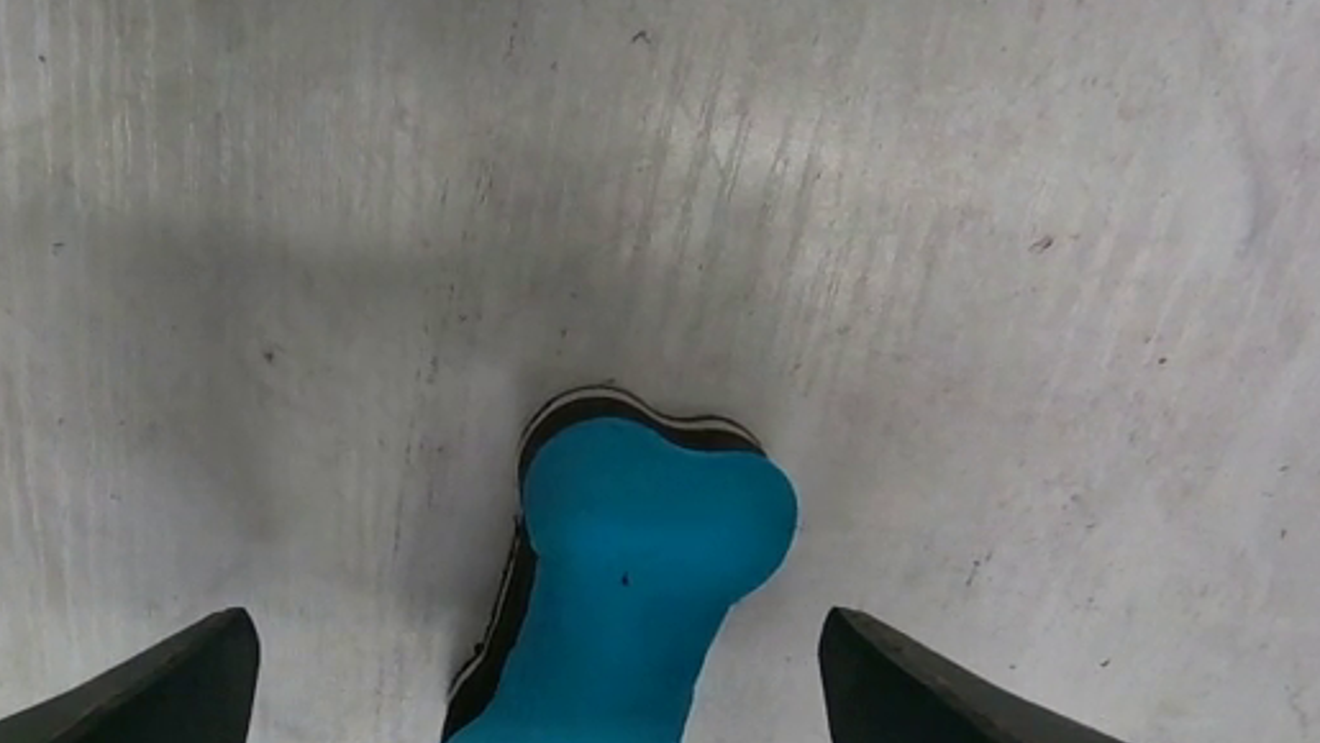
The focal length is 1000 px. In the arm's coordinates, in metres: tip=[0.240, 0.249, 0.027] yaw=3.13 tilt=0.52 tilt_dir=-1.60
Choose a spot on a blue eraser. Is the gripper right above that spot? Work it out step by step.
Blue eraser: pixel (657, 521)
Going straight down, the gripper lands at: (534, 641)
Error right in the image ~ 0.018 m
Error up in the image ~ 0.020 m
Image right, in the arm's axes = (cos(yaw), sin(yaw)) = (cos(3.13), sin(3.13)) = (-1.000, 0.012)
Image up, in the arm's axes = (-sin(yaw), cos(yaw)) = (-0.012, -1.000)
Move = error right * image right + error up * image up = 0.018 * (-1.000, 0.012) + 0.020 * (-0.012, -1.000) = (-0.018, -0.020) m
New position = tip + move = (0.240, 0.249) + (-0.018, -0.020) = (0.222, 0.229) m
Length of the move = sqrt((-0.018)**2 + (-0.020)**2) = 0.027 m
Lined up (within 0.02 m)? 0.027 >= 0.02, so no
